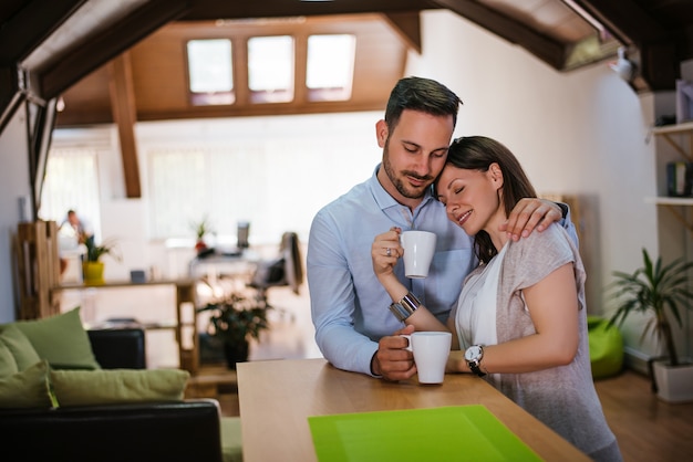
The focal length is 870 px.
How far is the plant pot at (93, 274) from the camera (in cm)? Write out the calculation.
Endpoints: (93, 261), (93, 286)
Physical size ≈ 18.4 cm
Size in pixels = 286 - 261 = 25 px
Distance = focal length · physical size / size in pixels = 870 · 18.4 / 25 = 640.3 cm
